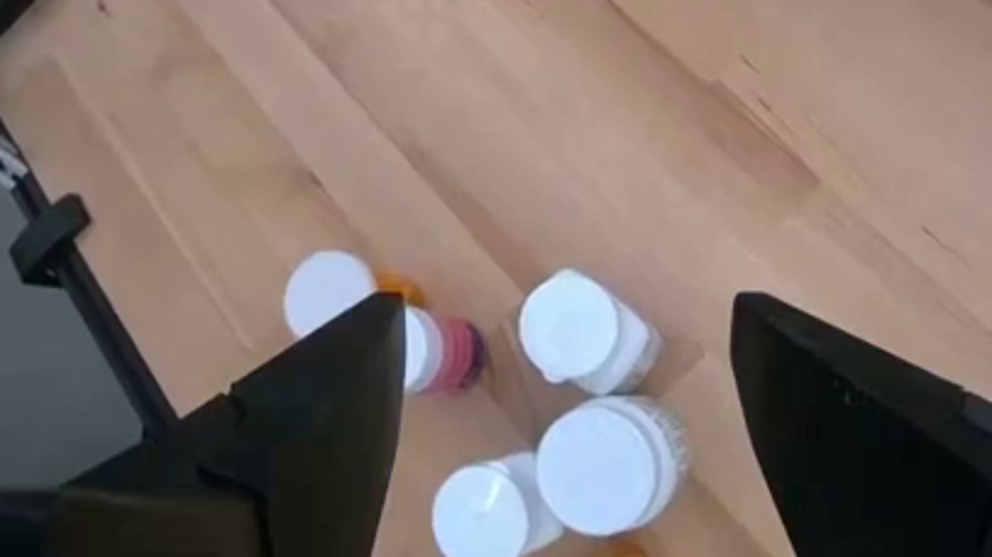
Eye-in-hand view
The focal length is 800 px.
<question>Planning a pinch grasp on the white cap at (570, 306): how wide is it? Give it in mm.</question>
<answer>40 mm</answer>
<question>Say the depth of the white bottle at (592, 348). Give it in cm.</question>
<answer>30.2 cm</answer>
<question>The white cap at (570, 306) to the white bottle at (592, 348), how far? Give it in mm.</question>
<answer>18 mm</answer>
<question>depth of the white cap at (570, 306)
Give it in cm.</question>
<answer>30.9 cm</answer>
